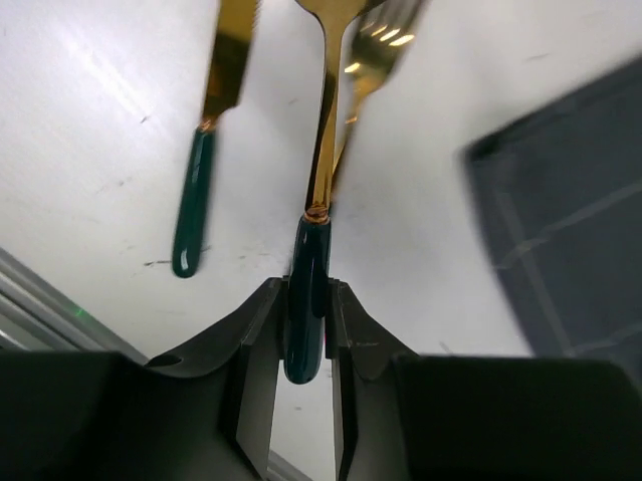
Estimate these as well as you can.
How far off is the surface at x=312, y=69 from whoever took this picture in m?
0.173 m

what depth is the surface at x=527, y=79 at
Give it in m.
0.178 m

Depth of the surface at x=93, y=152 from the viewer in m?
0.187 m

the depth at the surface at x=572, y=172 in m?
0.197 m

